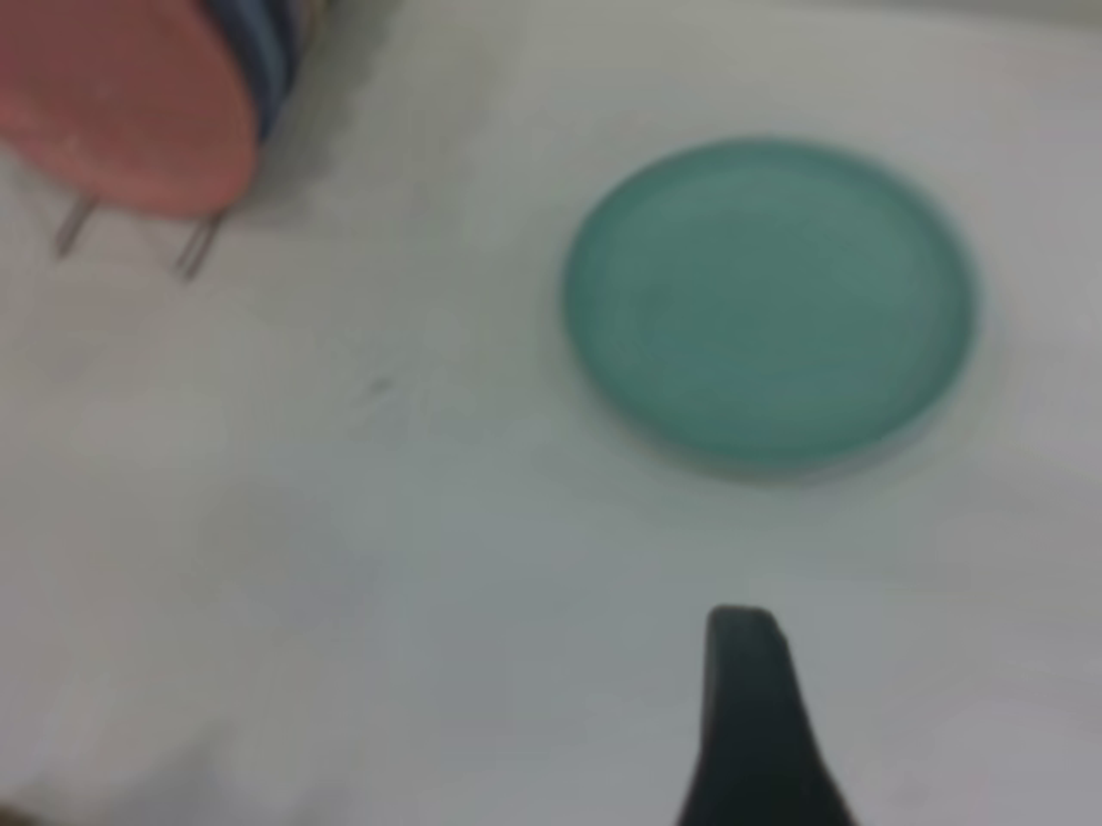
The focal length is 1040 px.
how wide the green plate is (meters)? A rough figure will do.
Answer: 0.21 m.
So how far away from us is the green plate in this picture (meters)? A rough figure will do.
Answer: 0.54 m.
